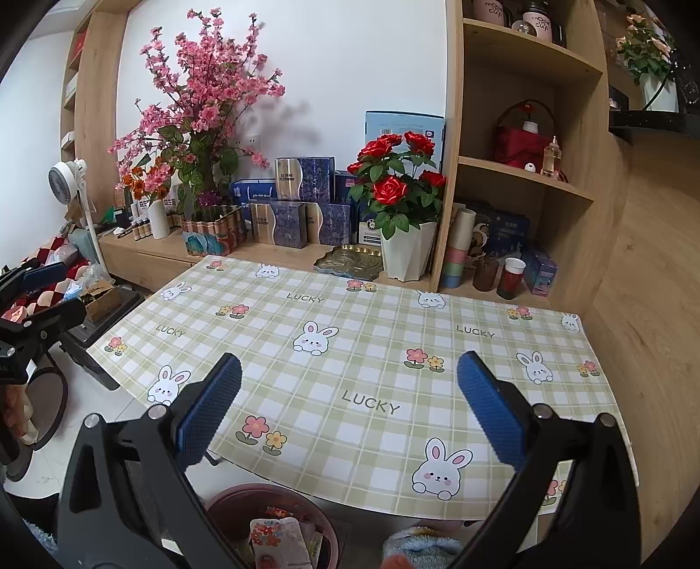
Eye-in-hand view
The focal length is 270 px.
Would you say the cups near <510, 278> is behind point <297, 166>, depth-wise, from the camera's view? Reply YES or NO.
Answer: NO
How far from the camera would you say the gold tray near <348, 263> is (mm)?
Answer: 894 mm
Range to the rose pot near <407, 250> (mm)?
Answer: 731 mm
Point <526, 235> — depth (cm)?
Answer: 87.3 cm
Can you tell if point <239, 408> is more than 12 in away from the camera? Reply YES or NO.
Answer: YES
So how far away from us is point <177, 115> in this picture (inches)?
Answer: 28.7 in
